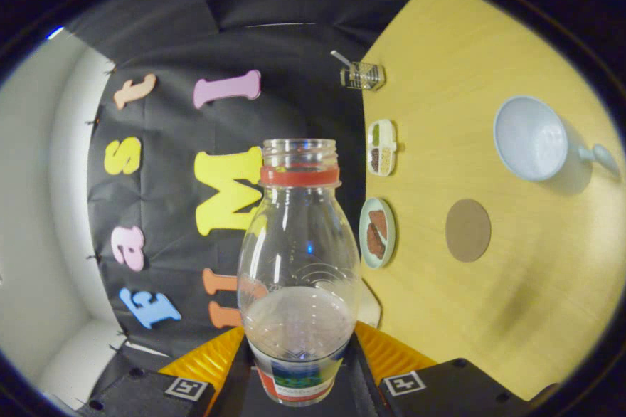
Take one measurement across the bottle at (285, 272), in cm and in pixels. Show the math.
True span ≈ 5.3 cm
Edge pixels: (238, 272), (358, 272)
Span in the image = 358 - 238 = 120 px
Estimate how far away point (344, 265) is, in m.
0.10
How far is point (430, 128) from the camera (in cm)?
35.9
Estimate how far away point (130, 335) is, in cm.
111.7
